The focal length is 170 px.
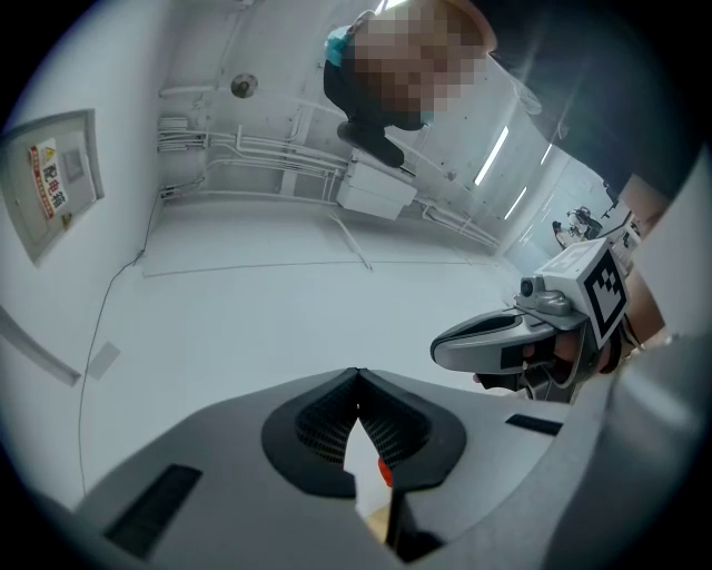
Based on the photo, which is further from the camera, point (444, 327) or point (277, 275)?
point (444, 327)

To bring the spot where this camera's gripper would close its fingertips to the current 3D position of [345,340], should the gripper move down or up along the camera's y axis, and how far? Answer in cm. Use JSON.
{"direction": "down", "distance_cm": 23.8}

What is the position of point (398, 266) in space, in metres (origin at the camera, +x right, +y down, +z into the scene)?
(0.441, -0.201, 1.658)

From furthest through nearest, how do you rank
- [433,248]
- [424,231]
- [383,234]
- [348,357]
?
[424,231] > [433,248] > [383,234] > [348,357]

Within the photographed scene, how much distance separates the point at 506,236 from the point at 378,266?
577.1 cm

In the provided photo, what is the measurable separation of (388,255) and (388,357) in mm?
1133

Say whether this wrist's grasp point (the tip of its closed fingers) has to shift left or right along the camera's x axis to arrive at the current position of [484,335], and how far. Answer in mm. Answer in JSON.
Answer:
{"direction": "right", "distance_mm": 98}

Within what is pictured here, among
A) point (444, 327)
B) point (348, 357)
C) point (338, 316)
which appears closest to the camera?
point (348, 357)

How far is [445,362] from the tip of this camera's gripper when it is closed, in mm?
74

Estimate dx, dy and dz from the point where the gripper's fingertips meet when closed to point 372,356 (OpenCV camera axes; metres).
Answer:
(0.085, 0.328, 0.762)

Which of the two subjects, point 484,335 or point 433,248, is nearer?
point 484,335

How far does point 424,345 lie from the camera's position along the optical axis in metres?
1.060

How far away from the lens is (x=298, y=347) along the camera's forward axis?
76.0cm

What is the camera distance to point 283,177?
1.503m

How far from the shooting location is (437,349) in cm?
13.4

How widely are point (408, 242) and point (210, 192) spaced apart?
235.9 centimetres

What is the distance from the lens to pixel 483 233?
11.408ft

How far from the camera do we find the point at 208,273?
81.8 centimetres

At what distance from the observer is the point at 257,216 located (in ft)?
4.548

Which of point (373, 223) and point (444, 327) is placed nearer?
point (444, 327)

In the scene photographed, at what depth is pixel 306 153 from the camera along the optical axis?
137.0 cm

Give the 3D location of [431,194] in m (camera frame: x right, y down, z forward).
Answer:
(1.416, -1.721, 2.755)

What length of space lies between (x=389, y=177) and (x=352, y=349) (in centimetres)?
181.3

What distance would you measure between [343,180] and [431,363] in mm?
1946

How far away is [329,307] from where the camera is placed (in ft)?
3.270

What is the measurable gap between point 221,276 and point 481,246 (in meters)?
5.624

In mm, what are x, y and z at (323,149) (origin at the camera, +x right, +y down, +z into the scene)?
(-370, -1593, 1626)
